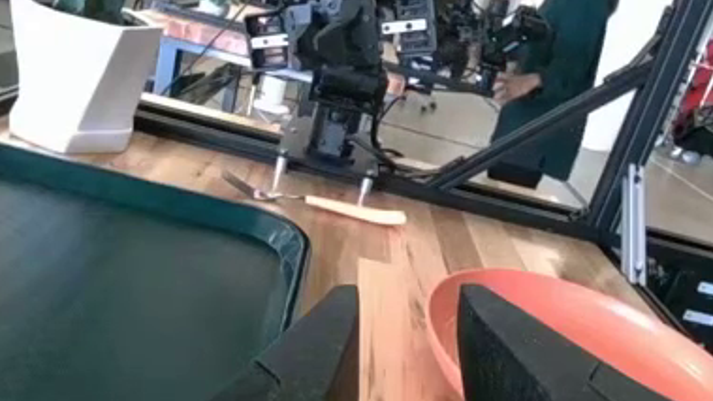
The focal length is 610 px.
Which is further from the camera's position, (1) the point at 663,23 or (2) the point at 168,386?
(1) the point at 663,23

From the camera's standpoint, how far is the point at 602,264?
71.7cm

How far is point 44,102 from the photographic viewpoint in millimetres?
613

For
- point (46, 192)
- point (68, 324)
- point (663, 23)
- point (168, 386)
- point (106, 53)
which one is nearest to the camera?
point (168, 386)

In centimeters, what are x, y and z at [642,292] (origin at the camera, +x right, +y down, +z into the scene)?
(31.4, 10.1, 66.2)

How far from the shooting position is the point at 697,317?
2.622 ft

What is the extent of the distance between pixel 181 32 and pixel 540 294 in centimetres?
145.2

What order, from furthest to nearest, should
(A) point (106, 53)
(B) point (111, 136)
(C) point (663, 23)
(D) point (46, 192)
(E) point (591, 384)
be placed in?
1. (C) point (663, 23)
2. (B) point (111, 136)
3. (A) point (106, 53)
4. (D) point (46, 192)
5. (E) point (591, 384)

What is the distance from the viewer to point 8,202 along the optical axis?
1.634ft

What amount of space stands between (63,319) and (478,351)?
1.166ft

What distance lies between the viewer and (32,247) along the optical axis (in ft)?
1.467

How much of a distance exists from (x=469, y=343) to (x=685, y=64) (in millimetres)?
741

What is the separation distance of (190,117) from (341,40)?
31.2cm

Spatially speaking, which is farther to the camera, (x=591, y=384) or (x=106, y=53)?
(x=106, y=53)

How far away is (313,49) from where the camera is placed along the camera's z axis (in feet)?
1.939

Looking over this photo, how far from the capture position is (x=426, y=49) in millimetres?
574

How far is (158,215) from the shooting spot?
547 millimetres

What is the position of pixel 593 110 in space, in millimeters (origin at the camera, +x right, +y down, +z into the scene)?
(283, -108, 726)

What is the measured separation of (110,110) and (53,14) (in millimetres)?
106

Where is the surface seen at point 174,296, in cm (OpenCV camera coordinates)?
(-13.0, 6.9, 43.4)

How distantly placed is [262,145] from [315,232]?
0.203m

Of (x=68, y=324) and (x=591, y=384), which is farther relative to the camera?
(x=68, y=324)

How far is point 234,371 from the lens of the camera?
37.4 cm
